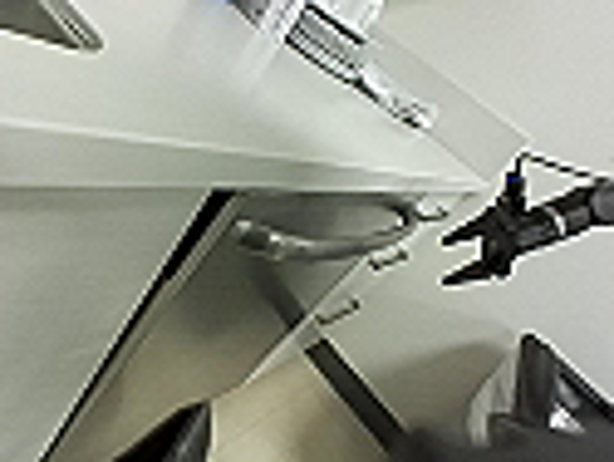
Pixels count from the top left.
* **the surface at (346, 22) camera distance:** 108.7cm
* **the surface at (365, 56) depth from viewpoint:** 116.6cm
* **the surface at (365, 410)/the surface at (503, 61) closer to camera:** the surface at (503, 61)
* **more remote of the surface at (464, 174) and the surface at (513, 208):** the surface at (464, 174)
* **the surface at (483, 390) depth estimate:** 115.3cm
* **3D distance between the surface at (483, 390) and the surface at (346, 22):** 97.4cm
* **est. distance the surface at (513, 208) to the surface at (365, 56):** 62.8cm
